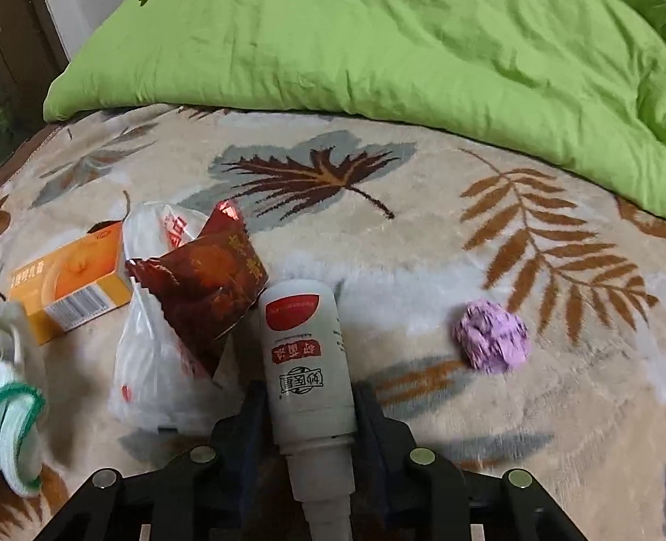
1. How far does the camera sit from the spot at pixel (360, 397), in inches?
Depth: 4.2 inches.
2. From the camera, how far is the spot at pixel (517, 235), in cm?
I'd estimate 17.2 centimeters.
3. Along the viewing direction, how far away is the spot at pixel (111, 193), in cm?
22.5 centimeters or so.
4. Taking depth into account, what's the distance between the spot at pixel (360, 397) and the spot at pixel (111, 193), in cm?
It comes to 25.1 centimeters.
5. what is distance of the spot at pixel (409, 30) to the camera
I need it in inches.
About 10.3 inches.
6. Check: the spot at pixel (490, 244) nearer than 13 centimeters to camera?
No
